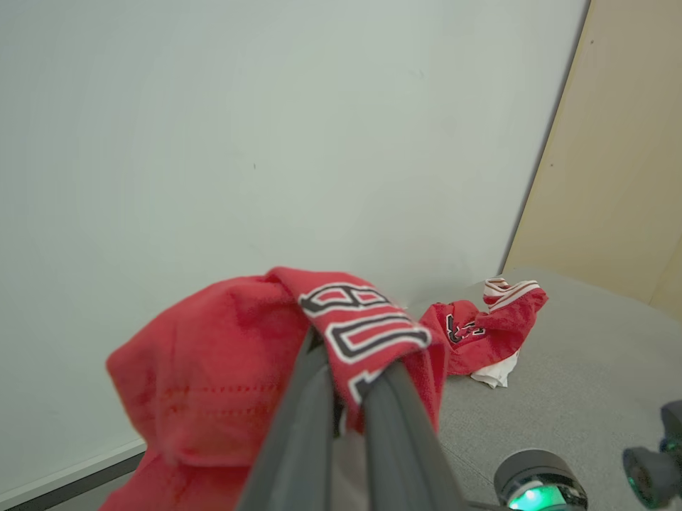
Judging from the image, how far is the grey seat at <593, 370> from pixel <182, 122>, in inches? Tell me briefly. ~30.9 inches
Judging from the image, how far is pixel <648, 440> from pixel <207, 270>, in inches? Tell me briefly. ~28.8 inches
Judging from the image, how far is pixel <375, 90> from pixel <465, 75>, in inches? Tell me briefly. ~15.2 inches
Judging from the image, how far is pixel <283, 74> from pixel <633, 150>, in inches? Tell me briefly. ~54.1 inches
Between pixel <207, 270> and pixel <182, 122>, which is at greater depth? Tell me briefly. It's pixel <207, 270>.
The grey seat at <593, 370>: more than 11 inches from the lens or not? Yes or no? Yes
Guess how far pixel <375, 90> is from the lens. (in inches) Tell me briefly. Around 30.8 inches.
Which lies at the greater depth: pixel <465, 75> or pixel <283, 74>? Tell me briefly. Pixel <465, 75> lies farther out.
